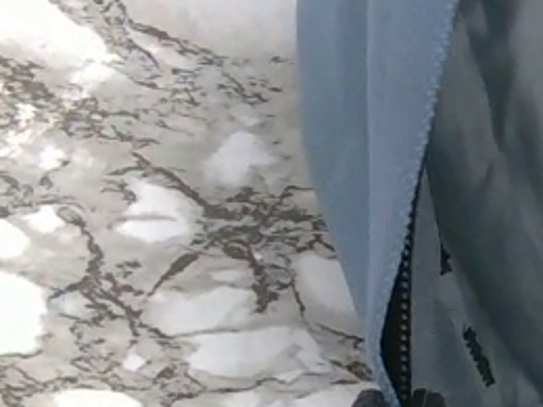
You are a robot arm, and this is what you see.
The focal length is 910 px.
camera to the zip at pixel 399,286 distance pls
That's 0.137 m.

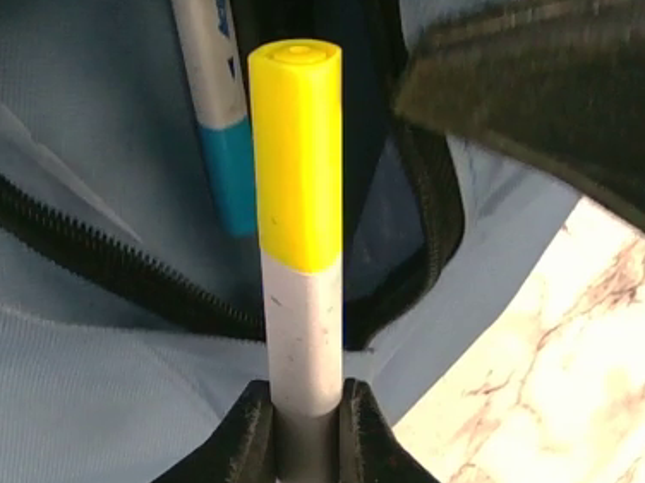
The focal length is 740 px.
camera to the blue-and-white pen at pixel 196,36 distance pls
That's 0.168 m.

